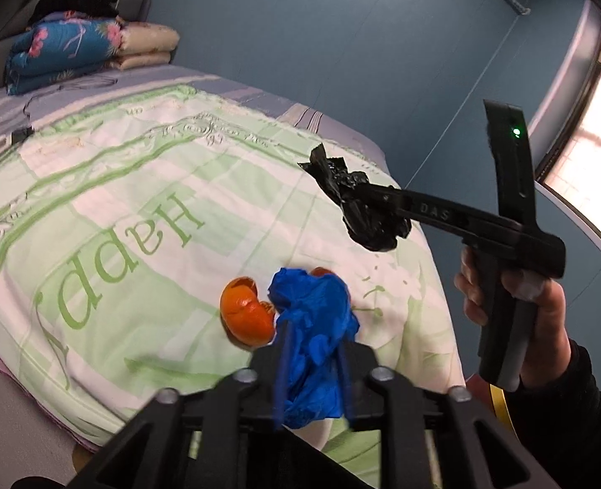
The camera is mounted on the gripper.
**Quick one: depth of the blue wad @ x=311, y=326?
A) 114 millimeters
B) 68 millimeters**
A

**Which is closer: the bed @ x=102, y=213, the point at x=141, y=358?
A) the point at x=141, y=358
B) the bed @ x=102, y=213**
A

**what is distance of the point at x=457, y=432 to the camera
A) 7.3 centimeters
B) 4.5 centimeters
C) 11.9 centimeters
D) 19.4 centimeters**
B

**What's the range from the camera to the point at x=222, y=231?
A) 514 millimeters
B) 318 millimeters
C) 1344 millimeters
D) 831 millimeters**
B

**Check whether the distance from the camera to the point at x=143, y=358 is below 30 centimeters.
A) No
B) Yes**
B

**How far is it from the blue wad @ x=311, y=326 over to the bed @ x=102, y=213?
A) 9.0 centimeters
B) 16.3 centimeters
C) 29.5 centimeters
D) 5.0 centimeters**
C

